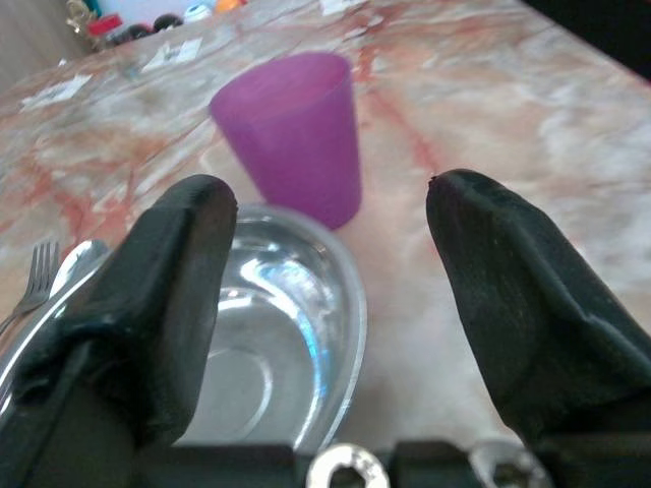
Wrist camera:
Give me the depth of the bowl at 276,347.
Answer: approx. 167 mm
Distance, the cup at 296,122 to the point at 280,172?
Answer: approx. 24 mm
